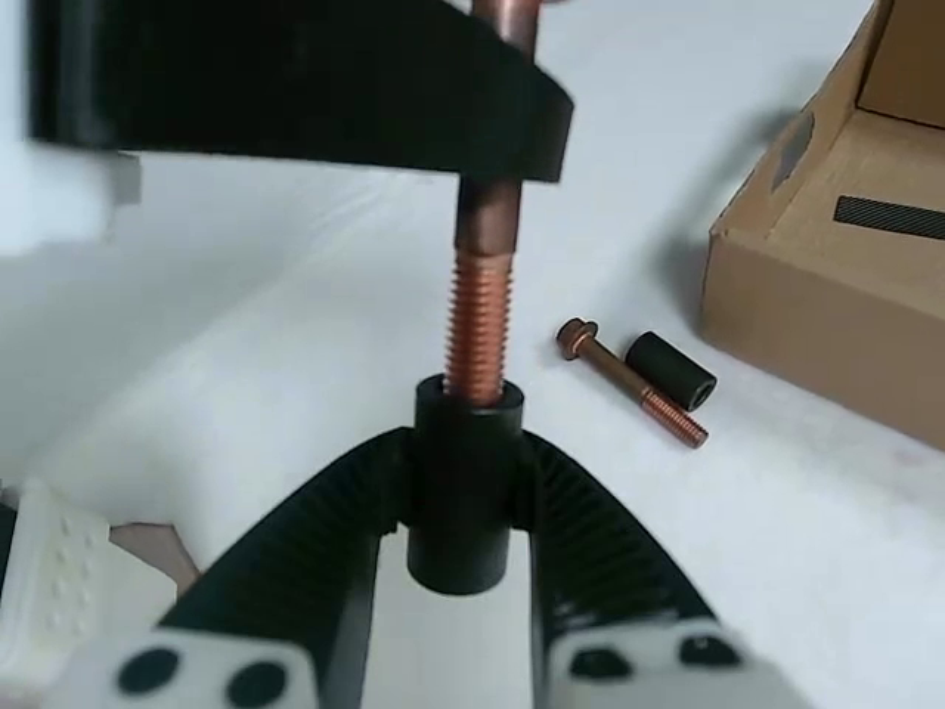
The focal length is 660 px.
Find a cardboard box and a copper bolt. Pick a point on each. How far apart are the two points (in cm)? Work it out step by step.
Cardboard box: pixel (824, 294), depth ~ 24.2 cm
Copper bolt: pixel (579, 336), depth ~ 29.0 cm
Difference across the image ~ 8.3 cm
Depth difference = 29.0 - 24.2 = 4.8 cm
Distance = sqrt(difference across the image**2 + depth difference**2) = sqrt(8.3**2 + 4.8**2) = 9.6 cm
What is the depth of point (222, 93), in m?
0.070
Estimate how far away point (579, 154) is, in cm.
38.1
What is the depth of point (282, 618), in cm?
8.2
